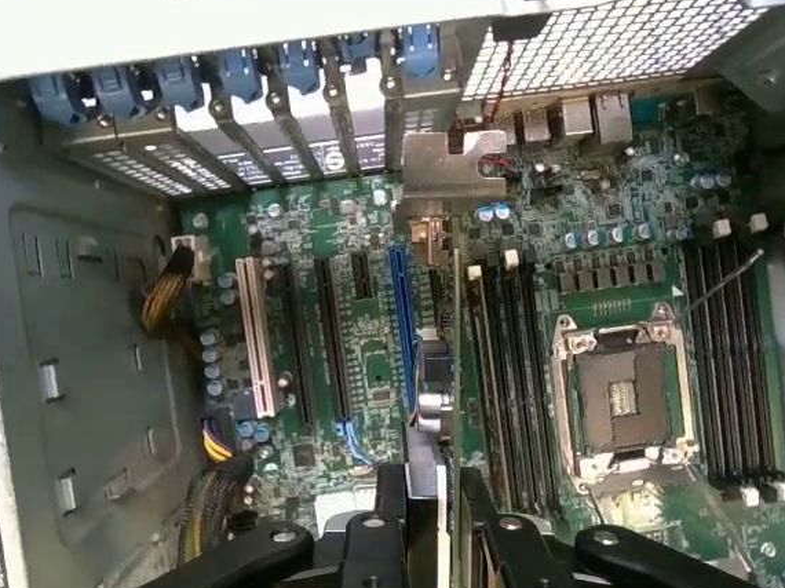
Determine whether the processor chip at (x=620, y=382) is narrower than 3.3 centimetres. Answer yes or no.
No
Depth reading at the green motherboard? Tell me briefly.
Maybe 30.1 centimetres.
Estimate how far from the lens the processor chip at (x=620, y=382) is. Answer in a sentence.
It's about 30.2 centimetres away.
